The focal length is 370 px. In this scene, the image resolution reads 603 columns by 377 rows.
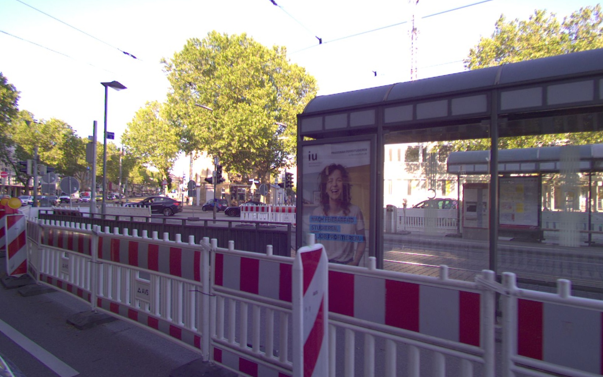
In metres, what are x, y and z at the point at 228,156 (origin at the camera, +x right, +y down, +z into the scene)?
(-9.17, -3.97, 46.03)

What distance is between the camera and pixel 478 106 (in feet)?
13.7

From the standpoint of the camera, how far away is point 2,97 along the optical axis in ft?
131

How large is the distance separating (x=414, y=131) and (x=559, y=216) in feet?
30.7

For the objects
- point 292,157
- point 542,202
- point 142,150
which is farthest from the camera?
point 142,150

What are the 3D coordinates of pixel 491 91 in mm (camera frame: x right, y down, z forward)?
(2101, -1042, 4066)

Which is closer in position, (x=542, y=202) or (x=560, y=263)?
(x=560, y=263)

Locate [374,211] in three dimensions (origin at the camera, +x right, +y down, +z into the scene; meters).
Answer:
(0.97, 0.29, 4.86)

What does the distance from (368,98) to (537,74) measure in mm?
1999

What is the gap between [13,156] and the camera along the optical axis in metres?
70.0

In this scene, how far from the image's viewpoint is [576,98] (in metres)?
3.65

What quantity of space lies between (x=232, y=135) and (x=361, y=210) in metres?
37.9

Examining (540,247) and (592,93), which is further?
(540,247)

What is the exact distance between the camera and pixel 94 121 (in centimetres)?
1055

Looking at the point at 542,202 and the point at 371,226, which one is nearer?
the point at 371,226

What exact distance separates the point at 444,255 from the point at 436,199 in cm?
635

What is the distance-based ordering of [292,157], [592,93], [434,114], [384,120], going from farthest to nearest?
[292,157]
[384,120]
[434,114]
[592,93]

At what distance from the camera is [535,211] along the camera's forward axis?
1235 cm

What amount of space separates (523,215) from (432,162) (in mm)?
10145

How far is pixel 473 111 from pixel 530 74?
0.68 meters

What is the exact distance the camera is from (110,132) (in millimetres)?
10398

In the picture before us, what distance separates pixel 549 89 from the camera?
3.76 m

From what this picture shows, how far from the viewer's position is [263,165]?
183ft
